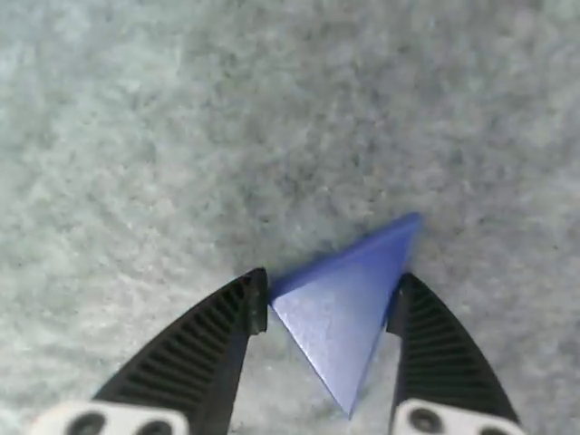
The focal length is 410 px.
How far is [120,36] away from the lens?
10.2 cm

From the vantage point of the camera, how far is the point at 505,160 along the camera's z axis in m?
0.102

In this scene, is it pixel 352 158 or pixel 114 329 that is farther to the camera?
pixel 114 329

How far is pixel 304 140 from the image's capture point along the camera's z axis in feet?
0.343

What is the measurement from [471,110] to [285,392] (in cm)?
10.2

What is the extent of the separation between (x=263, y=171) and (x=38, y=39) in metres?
0.066

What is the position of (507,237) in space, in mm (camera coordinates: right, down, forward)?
(59, 7, 109)

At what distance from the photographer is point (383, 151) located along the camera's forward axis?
104 mm

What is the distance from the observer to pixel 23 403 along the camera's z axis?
0.151 meters

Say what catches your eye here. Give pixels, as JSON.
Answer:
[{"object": "dark blue triangle", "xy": [340, 303]}]

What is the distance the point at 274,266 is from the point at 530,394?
3.49 inches

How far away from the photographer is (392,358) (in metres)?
0.131

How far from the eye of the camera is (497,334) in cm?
12.0

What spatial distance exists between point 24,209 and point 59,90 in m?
0.038

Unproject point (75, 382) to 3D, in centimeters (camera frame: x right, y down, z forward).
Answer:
(-7.3, 5.9, 14.4)

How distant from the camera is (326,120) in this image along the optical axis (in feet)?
0.335

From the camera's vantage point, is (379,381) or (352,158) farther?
(379,381)
